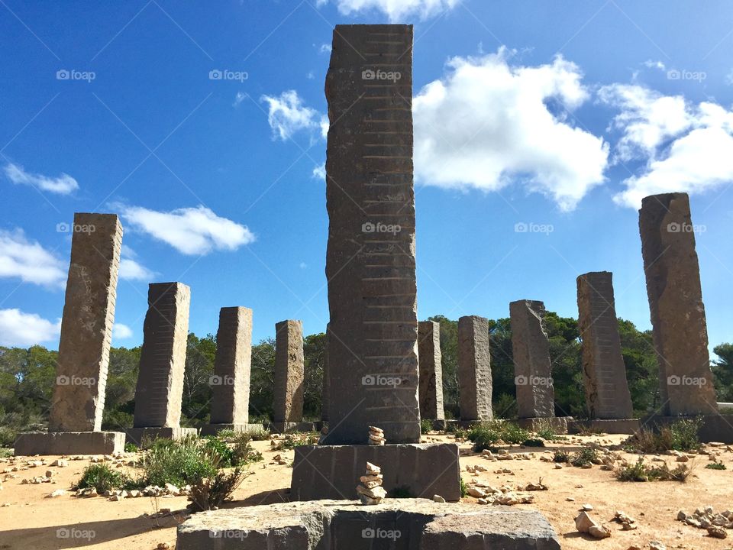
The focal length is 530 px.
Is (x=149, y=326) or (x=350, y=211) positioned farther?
(x=149, y=326)

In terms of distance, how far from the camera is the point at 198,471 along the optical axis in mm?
6543

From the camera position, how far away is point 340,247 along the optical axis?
593cm

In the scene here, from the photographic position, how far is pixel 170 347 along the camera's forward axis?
488 inches

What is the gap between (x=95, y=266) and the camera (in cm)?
1084

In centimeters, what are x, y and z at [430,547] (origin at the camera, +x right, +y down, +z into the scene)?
(35, 150, 293)

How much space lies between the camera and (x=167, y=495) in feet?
21.1

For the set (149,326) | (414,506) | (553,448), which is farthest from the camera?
(149,326)

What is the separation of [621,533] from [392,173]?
161 inches

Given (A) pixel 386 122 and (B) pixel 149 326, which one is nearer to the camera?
(A) pixel 386 122

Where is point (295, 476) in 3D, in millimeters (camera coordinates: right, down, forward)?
(-677, 1927, 5082)

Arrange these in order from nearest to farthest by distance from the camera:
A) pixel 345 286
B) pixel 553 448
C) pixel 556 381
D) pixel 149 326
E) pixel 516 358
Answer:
1. pixel 345 286
2. pixel 553 448
3. pixel 149 326
4. pixel 516 358
5. pixel 556 381

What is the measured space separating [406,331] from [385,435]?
1.08 meters

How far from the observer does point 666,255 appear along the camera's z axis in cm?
1093

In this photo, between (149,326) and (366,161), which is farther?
(149,326)

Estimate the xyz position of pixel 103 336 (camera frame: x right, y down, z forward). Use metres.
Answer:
(-5.23, 1.22, 10.54)

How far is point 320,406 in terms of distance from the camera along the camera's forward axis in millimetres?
24875

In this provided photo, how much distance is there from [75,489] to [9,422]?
14.8 metres

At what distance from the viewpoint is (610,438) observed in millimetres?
12172

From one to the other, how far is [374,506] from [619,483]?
4018 mm

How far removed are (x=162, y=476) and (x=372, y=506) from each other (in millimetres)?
4336

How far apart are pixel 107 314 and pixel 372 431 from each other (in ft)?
25.1

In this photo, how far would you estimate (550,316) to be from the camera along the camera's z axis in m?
31.6
